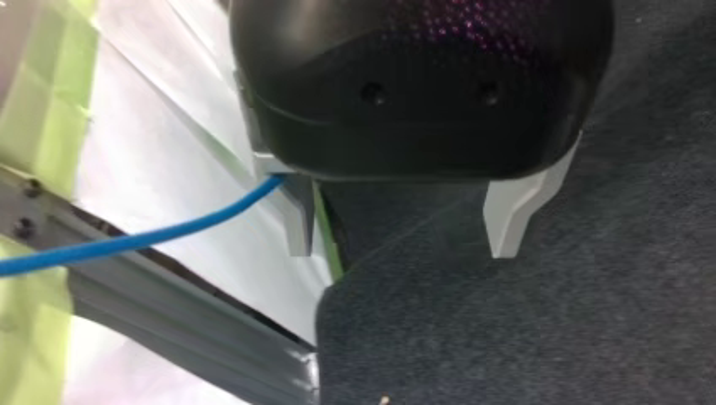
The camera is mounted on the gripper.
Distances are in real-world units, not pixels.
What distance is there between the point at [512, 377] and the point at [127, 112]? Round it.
39 cm or so.
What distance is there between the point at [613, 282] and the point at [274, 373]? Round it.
30 cm or so.
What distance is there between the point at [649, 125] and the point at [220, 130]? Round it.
45 cm or so.
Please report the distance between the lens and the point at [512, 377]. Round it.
The point at [512, 377] sits about 43 cm away.
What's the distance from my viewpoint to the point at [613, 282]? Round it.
Maybe 43 cm.
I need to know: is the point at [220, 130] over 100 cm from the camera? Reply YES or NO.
NO
